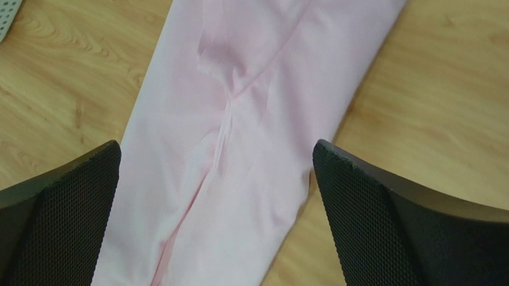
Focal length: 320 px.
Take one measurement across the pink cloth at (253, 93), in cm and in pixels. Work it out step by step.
True size ≈ 20.5 cm
Edges: (158, 41), (331, 137)
Apparent size = √((331 - 158)² + (137 - 41)²) = 198 px
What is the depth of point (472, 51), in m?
0.23
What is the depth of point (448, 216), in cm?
6.2
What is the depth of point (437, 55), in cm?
24.5
